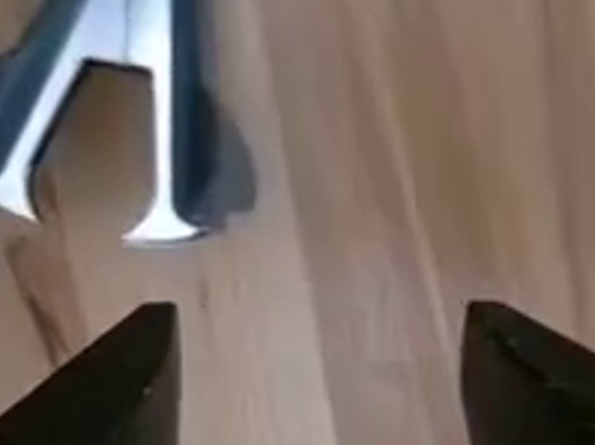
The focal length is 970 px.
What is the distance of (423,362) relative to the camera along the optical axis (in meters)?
0.174

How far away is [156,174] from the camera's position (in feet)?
0.500

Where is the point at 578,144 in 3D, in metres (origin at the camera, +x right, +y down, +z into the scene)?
(0.046, -0.013, 0.162)

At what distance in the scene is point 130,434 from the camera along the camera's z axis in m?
0.077

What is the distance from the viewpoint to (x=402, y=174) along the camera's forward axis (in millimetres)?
168

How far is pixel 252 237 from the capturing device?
17.4 centimetres

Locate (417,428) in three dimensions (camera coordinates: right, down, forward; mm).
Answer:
(21, 37, 176)

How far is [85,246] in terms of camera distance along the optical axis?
18.0cm

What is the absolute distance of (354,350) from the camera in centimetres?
17.5

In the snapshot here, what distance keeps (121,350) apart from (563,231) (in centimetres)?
9.6

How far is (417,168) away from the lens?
0.167m

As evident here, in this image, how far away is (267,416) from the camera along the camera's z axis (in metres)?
0.181

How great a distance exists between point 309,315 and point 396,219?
0.077 feet

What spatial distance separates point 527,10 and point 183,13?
5.6cm

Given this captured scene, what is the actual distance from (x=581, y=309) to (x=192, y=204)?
6.8 cm

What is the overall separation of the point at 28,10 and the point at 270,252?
0.206ft

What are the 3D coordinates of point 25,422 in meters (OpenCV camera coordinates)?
(-0.022, 0.016, 0.076)

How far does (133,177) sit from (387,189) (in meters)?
0.046
